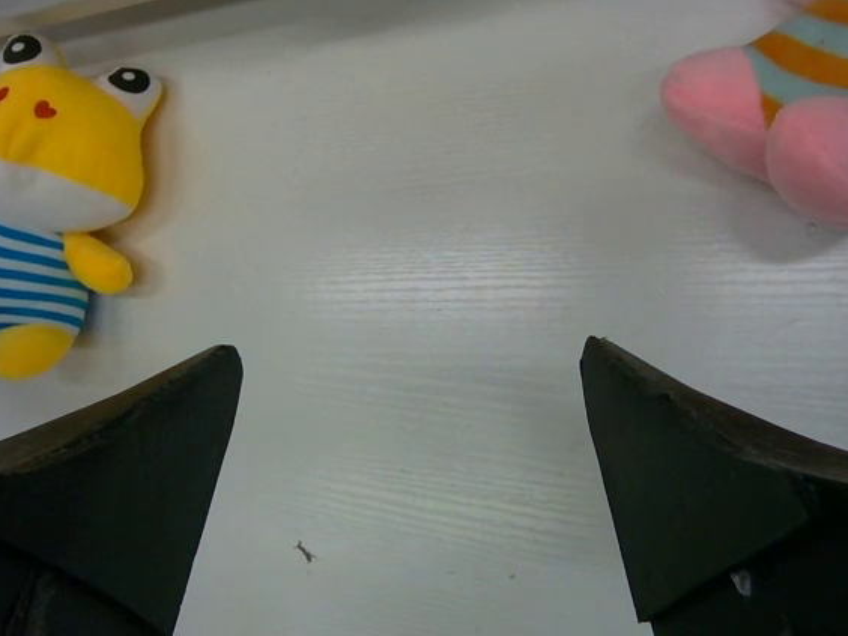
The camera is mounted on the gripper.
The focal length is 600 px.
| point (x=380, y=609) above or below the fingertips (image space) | below |
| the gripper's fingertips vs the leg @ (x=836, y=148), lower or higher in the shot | lower |
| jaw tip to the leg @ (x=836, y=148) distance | 13.6 cm |
